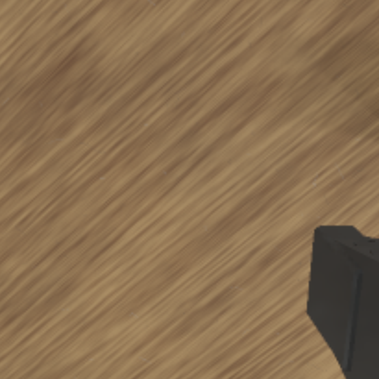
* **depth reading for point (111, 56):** 0.428 m
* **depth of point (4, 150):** 0.437 m
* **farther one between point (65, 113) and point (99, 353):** point (99, 353)
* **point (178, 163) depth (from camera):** 0.461 m
